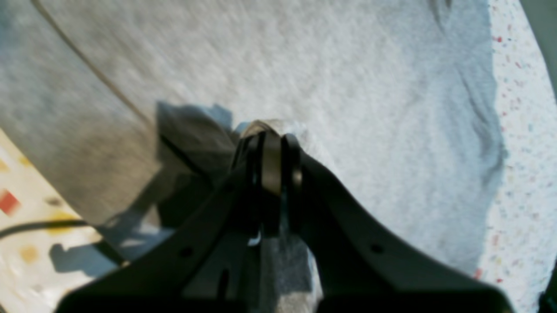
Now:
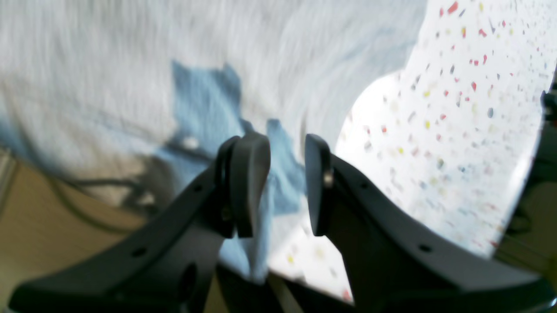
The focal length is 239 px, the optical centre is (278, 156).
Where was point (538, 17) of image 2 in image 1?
[537, 246]
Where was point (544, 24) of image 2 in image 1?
[542, 249]
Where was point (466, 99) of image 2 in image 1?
out of view
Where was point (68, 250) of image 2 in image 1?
out of view
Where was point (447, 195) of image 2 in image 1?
out of view
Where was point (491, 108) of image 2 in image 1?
out of view
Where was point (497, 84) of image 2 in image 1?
out of view
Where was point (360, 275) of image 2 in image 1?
on the gripper
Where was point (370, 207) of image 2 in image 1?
on the gripper
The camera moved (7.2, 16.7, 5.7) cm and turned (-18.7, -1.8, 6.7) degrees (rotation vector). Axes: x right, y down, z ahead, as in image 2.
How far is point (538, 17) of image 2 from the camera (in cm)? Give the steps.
In image 1: (537, 246)
Lens distortion: too large to triangulate
Estimated depth: about 33.0 cm
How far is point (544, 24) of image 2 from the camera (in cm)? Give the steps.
In image 1: (542, 249)
Lens distortion: too large to triangulate
Estimated depth: about 34.0 cm
